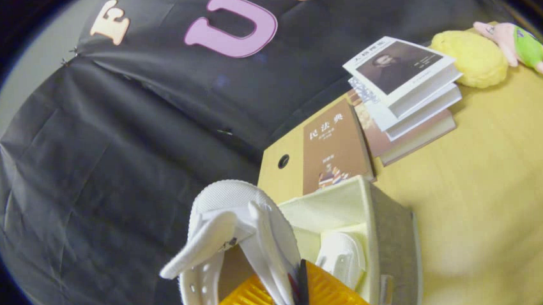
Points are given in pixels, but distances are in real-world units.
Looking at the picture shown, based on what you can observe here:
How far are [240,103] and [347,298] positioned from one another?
89.3cm

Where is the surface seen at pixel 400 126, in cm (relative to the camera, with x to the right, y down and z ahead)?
(21.9, -6.1, 31.3)

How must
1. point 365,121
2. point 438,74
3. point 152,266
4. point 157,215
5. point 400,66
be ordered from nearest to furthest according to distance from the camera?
point 438,74 → point 400,66 → point 365,121 → point 152,266 → point 157,215

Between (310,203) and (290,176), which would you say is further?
(290,176)

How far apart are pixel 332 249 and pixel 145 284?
618 mm

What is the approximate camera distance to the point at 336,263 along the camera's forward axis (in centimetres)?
25.5

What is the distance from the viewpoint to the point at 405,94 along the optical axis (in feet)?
0.90

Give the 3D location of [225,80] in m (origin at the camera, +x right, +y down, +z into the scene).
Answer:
(-0.195, -0.346, 0.813)

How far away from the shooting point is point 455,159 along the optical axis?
24.7 cm

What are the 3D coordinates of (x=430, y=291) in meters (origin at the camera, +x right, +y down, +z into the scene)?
(0.212, 0.208, 0.156)

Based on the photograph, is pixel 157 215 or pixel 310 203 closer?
pixel 310 203

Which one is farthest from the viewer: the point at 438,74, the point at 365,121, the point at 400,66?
the point at 365,121

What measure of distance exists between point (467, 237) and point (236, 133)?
0.98m

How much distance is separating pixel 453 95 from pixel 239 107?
79.9 centimetres

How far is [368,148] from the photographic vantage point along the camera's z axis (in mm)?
410

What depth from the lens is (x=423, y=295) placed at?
0.521ft

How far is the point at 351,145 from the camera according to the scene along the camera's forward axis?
0.42 m

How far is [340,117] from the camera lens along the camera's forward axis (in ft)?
1.68

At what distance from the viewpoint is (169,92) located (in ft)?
2.80

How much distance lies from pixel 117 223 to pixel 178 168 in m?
0.34

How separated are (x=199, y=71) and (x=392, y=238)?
35.33 inches

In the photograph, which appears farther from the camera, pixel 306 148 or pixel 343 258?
pixel 306 148

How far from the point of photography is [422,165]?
29.8 cm
